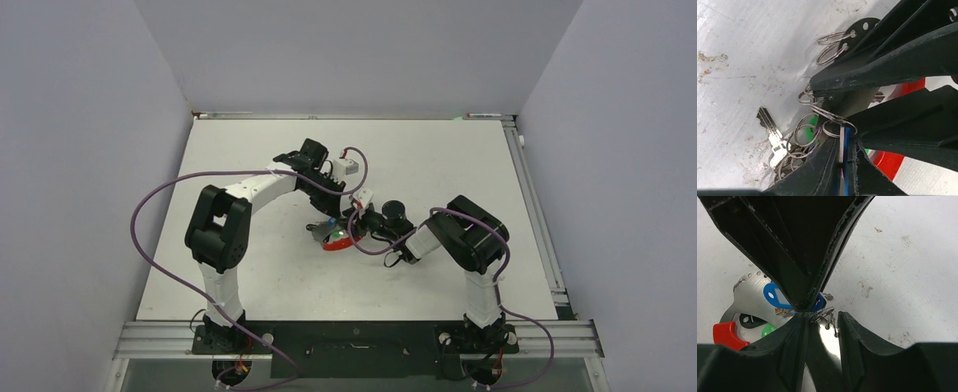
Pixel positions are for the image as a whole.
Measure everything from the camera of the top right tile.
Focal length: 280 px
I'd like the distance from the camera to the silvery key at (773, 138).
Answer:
I'd estimate 19.0 cm.
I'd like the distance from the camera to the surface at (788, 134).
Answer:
I'd estimate 19.2 cm.
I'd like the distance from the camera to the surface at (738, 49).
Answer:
I'd estimate 16.9 cm.
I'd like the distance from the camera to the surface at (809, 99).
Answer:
I'd estimate 18.8 cm.
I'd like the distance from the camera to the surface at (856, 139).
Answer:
I'd estimate 13.5 cm.
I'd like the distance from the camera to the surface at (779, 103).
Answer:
I'd estimate 18.5 cm.
